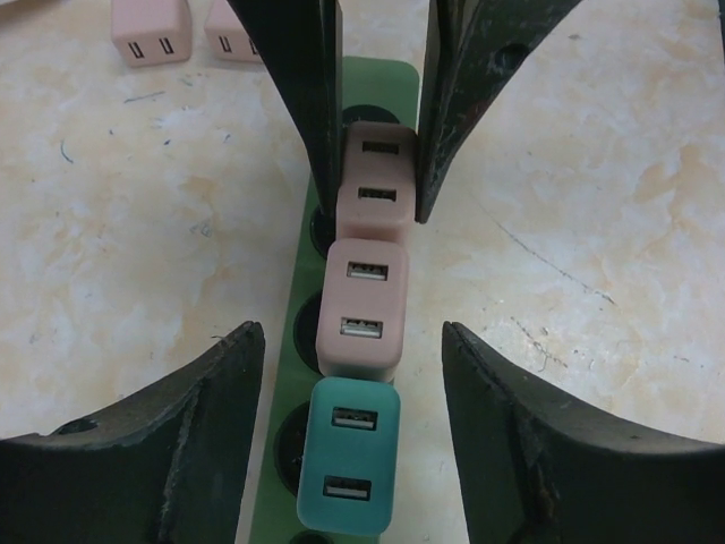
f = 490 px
> Would the green power strip need a longer hook than the teal plug to pull it in to the camera?
Yes.
> If I want a cropped picture showing the green power strip without the small pink block near (151, 23), should I cut from the left or right side?
Left.
> Seen from the camera, does reaching the small pink block near (151, 23) from its right put the hand between the green power strip and the small pink block near (151, 23)?
Yes.
